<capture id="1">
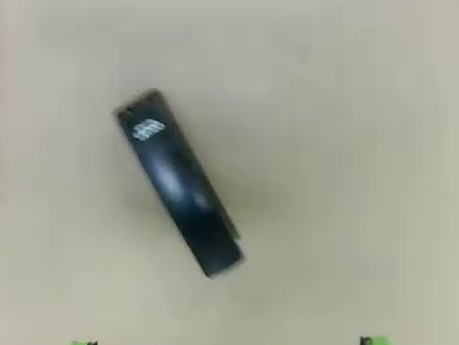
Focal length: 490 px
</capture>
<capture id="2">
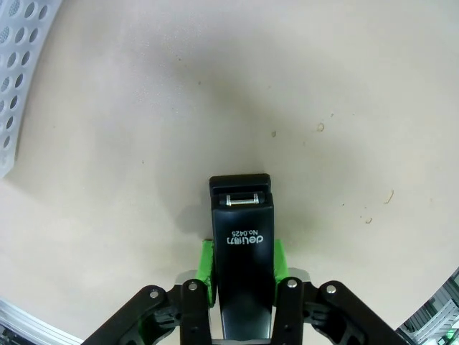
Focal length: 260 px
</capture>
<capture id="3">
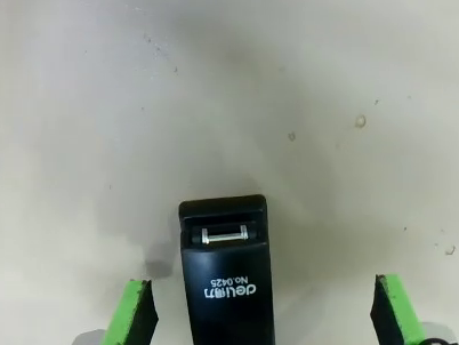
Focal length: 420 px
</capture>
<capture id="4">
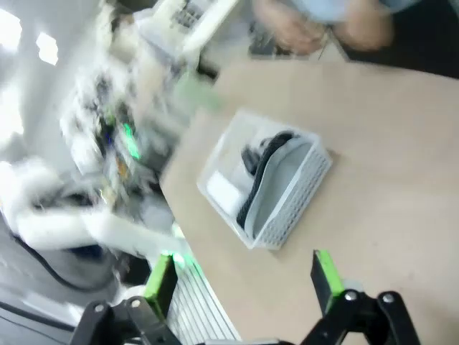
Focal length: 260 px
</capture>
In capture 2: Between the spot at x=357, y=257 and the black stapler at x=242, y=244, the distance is 9.1 cm.
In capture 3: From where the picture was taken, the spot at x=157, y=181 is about 13.8 cm away.
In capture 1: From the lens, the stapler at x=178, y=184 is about 27.3 cm away.
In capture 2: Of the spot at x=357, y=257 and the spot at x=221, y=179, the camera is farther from the spot at x=357, y=257.
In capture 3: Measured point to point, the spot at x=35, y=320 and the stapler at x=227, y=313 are 10.5 cm apart.
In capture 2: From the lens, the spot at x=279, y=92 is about 11.2 cm away.
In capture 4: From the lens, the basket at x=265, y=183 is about 41.5 cm away.
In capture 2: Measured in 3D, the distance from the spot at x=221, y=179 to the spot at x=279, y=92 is 4.9 cm.
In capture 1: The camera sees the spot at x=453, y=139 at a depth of 32.6 cm.
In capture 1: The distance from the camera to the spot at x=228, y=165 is 31.5 cm.
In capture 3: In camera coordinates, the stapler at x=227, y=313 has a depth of 11.7 cm.
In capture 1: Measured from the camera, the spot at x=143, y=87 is 29.7 cm away.
